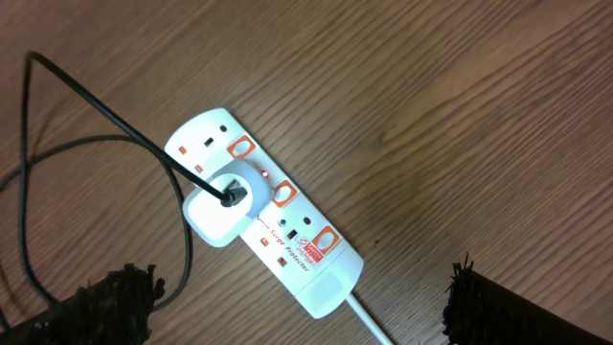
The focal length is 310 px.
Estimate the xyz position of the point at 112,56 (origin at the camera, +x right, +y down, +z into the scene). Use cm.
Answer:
(-19.1, -11.4, 30.7)

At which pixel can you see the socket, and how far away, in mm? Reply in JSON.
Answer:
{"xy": [286, 239], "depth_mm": 267}

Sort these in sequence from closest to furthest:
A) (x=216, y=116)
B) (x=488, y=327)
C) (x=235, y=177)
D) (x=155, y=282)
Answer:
(x=488, y=327) < (x=235, y=177) < (x=216, y=116) < (x=155, y=282)

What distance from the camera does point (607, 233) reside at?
27.8 centimetres

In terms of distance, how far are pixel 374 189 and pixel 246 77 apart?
0.163 meters

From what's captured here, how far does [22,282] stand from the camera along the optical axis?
30.4cm

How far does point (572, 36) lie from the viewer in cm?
28.5

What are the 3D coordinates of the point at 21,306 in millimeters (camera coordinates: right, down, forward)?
(-278, 133, 304)

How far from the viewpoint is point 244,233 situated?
27.0cm

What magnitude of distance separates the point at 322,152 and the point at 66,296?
0.942 feet

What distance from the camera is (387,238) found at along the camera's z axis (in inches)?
11.35

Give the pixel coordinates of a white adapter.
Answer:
(215,207)

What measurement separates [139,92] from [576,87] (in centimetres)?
41.4

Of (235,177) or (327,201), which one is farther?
(327,201)

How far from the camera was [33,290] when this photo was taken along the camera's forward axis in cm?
30.4

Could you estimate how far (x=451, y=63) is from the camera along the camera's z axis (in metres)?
0.290

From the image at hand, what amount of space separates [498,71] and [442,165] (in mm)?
103

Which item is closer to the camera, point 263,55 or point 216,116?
point 216,116

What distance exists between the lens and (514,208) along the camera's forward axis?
283mm
